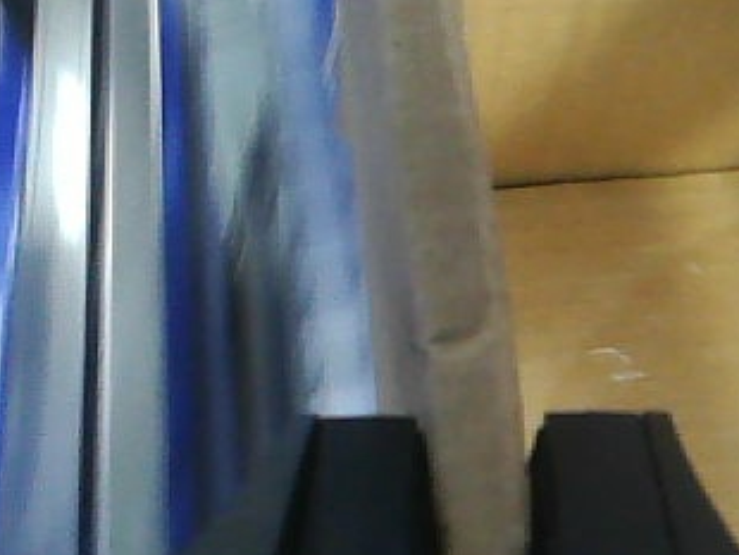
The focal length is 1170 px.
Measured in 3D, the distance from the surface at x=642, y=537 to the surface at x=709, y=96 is 226 millimeters.
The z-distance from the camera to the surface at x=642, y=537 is 82 millimeters.
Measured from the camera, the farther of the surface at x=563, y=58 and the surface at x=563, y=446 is the surface at x=563, y=58.
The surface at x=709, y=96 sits 289 millimeters from the camera.
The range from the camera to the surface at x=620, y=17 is 259 millimeters.
